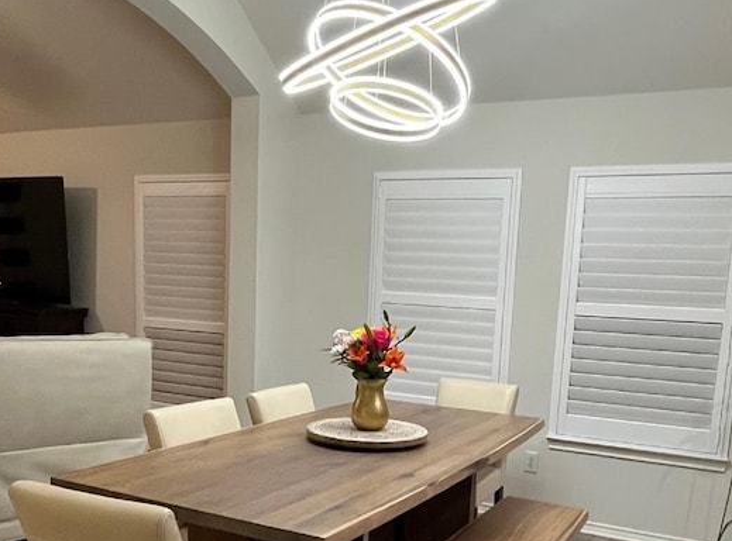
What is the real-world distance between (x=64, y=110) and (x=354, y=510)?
4677 mm

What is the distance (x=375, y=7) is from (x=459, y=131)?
5.21ft

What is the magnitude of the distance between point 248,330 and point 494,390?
5.63 ft

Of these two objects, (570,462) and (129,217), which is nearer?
(570,462)

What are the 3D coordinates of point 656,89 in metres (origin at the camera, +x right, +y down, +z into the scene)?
(1.58, -0.99, 3.31)

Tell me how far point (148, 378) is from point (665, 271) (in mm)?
2867

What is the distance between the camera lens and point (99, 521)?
1441mm

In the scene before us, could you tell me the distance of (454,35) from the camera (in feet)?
11.2

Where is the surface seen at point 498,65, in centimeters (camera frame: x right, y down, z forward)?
(76, -118, 352)

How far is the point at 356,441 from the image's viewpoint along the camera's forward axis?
88.5 inches

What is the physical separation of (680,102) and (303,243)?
2.48 meters

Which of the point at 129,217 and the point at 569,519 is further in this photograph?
the point at 129,217

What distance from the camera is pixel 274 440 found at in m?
2.37

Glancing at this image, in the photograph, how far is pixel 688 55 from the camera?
10.2 feet

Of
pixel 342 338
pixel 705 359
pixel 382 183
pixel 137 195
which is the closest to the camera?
pixel 342 338

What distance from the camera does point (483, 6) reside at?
206 centimetres

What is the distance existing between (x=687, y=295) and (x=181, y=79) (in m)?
3.62

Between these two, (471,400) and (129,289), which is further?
(129,289)

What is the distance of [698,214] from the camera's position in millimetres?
3217

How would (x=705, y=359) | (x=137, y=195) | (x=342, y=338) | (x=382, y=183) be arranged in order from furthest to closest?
(x=137, y=195) > (x=382, y=183) > (x=705, y=359) > (x=342, y=338)

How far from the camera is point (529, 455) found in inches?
144

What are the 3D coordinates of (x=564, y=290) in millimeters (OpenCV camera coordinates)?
(1157, 119, 3534)

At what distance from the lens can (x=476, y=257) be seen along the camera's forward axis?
3792 millimetres
